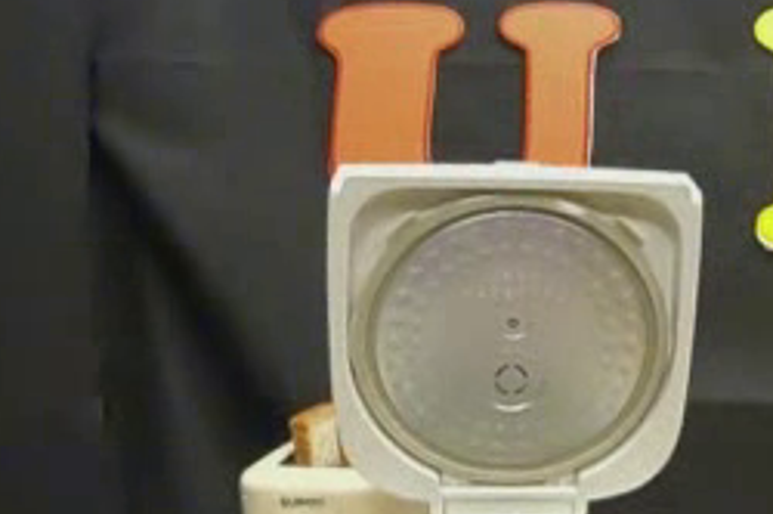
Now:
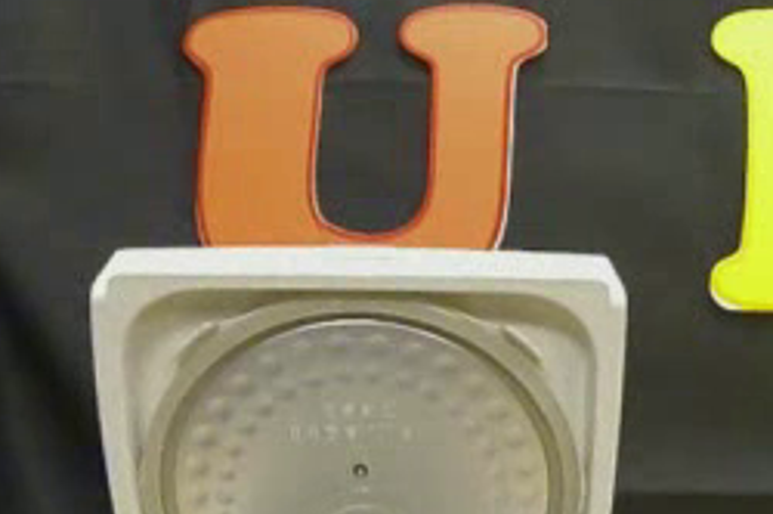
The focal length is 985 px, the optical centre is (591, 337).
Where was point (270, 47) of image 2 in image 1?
[390, 36]
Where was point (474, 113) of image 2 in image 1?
[561, 89]
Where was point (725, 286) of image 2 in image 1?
[768, 230]
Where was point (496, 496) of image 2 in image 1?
[609, 345]
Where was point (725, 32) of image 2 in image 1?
[765, 24]
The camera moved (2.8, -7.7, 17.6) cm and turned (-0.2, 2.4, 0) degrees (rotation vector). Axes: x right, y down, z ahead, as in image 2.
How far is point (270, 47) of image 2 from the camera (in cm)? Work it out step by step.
Match in image 1: (390, 36)
Lens distortion: too large to triangulate
Depth by eye ≈ 78.9 cm
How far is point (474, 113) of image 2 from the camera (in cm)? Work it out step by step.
Match in image 1: (561, 89)
Lens distortion: too large to triangulate
Depth by eye ≈ 80.2 cm
